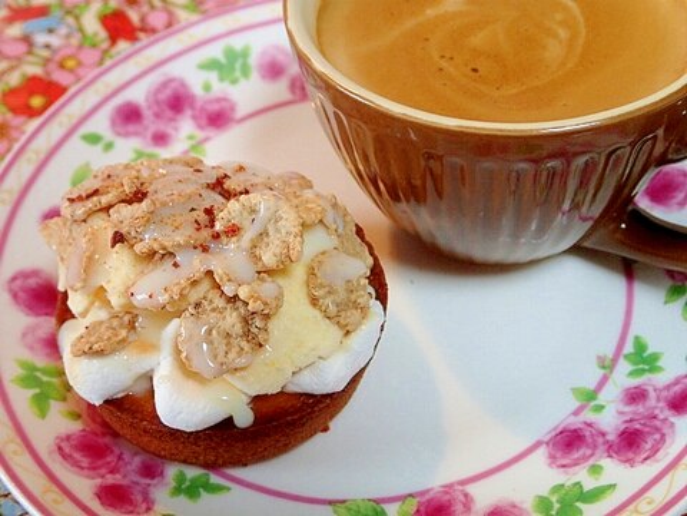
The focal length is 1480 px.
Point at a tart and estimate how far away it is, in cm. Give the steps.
Pixel: (213, 307)
Opposite edges: (42, 232), (365, 367)
Size in pixels = √((365 - 42)² + (367 - 232)²) = 350 px
Real size ≈ 7.2 cm
Depth = focal length × real size / size in pixels = 1480 × 7.2 / 350 = 30.4 cm
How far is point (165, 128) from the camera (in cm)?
38.7
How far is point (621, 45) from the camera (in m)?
0.340
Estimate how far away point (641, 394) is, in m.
0.323
